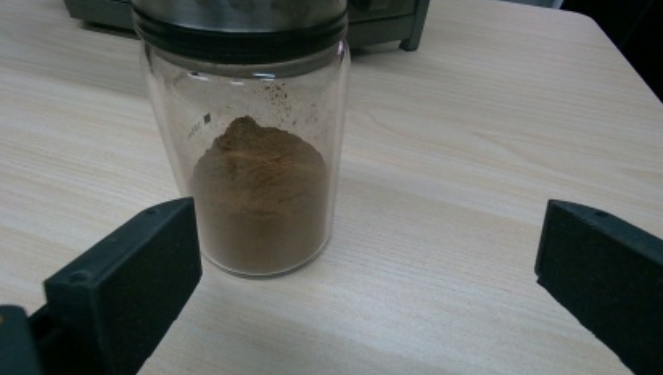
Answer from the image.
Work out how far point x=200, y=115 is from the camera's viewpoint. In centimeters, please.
Point x=200, y=115 sits about 12.1 centimeters away.
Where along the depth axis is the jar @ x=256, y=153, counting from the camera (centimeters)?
Approximately 13.1 centimeters.
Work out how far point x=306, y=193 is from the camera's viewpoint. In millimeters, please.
Looks like 154 millimeters.
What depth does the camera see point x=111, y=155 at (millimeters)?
I'd estimate 245 millimeters.
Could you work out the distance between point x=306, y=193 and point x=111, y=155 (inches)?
Estimated: 6.8 inches.
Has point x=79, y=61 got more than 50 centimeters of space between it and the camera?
No.
